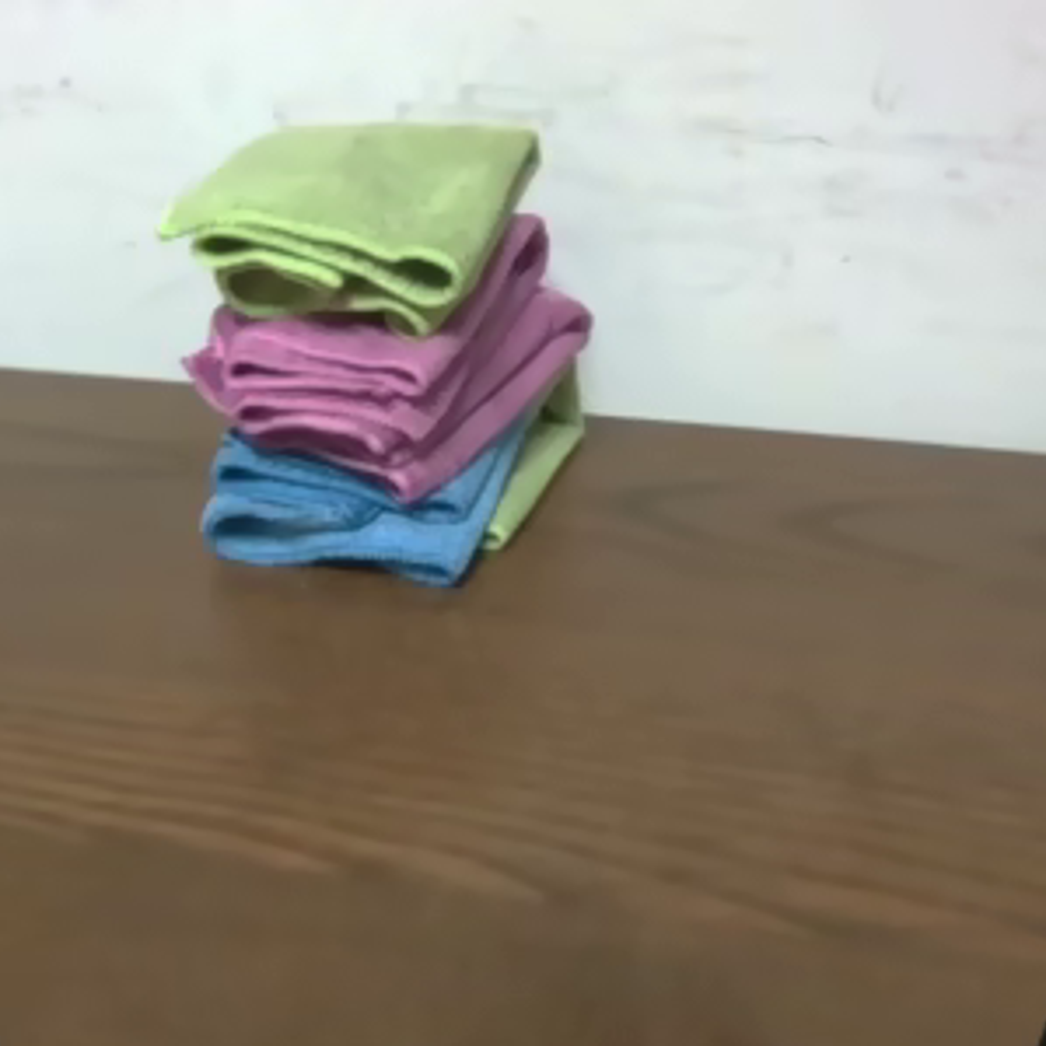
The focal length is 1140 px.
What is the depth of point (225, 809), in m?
0.35
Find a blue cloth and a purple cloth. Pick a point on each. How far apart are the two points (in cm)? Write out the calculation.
Blue cloth: at (330, 519), depth: about 46.1 cm
Purple cloth: at (393, 369), depth: about 42.8 cm
Offset in the image plane: about 6.1 cm
Depth offset = 46.1 - 42.8 = 3.3 cm
Straight-line distance = sqrt(offset in the image plane^2 + depth offset^2) = sqrt(6.1^2 + 3.3^2) = 6.9 cm
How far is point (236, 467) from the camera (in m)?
0.48
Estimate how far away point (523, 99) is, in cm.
57.8
